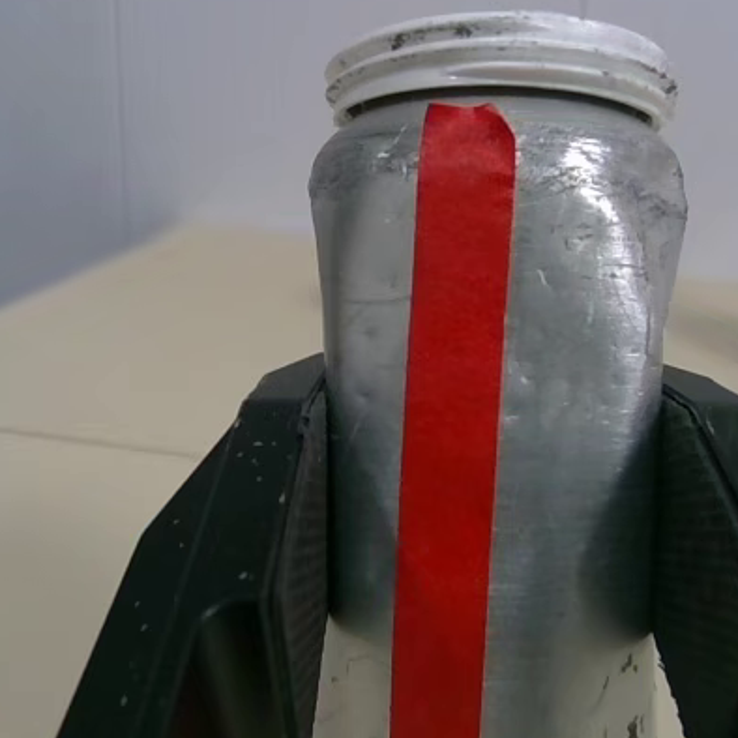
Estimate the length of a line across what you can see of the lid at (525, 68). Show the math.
True size: about 3.9 cm
Opposite edges: (328, 66), (669, 70)
Size in pixels = sqrt((669 - 328)^2 + (70 - 66)^2) = 341 px
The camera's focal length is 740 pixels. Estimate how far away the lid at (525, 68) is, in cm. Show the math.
Depth = focal length * true size / size in pixels = 740 * 3.9 / 341 = 8.5 cm
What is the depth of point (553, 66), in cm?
7.8
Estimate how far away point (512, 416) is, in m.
0.073
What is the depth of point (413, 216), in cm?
7.4
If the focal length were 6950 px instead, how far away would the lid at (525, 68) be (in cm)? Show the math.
Depth = focal length * true size / size in pixels = 6950 * 3.9 / 341 = 79.5 cm
